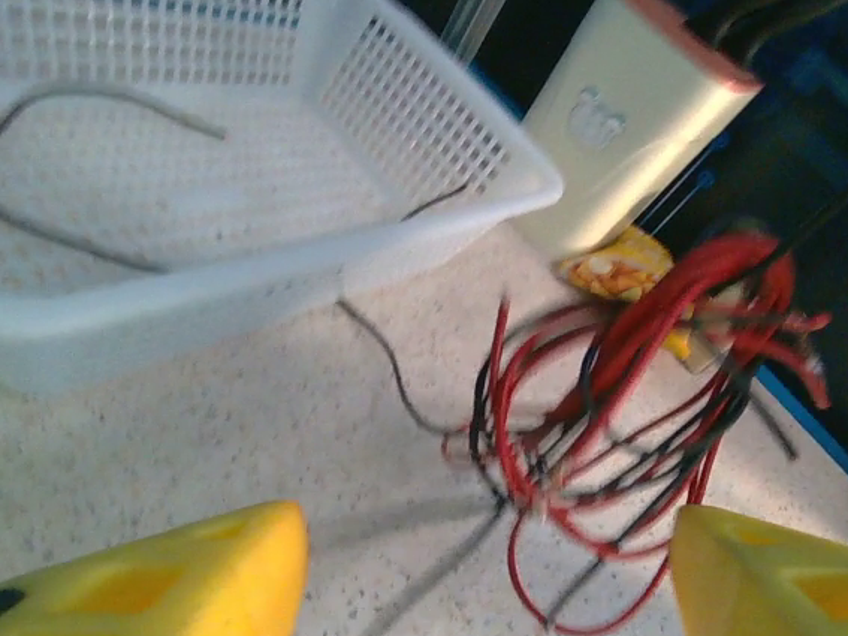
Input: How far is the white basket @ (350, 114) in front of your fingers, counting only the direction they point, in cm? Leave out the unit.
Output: 41.7
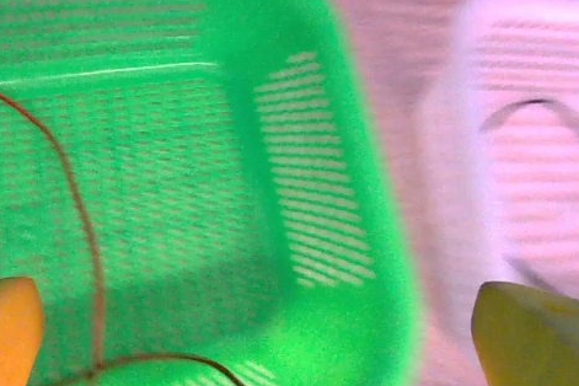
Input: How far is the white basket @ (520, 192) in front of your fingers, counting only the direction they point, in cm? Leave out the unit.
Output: 24.9
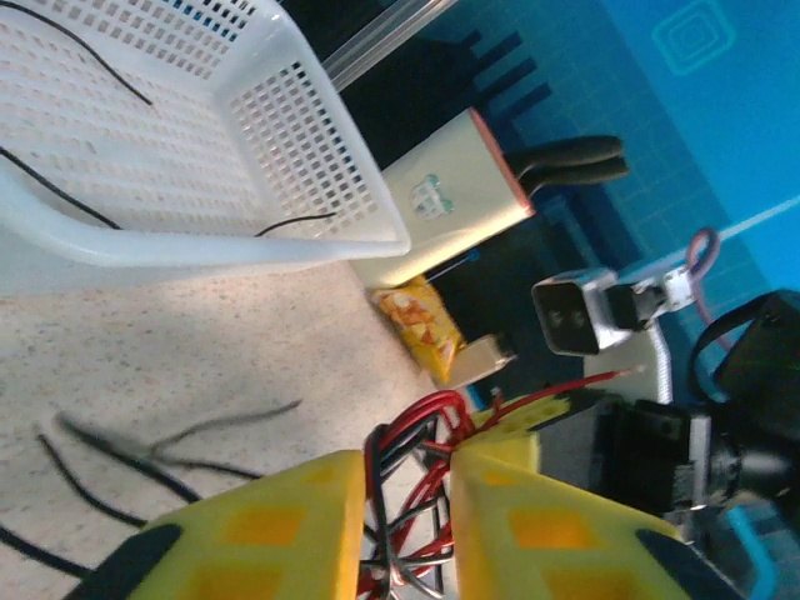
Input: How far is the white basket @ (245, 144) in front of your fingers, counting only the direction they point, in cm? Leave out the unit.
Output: 40.2
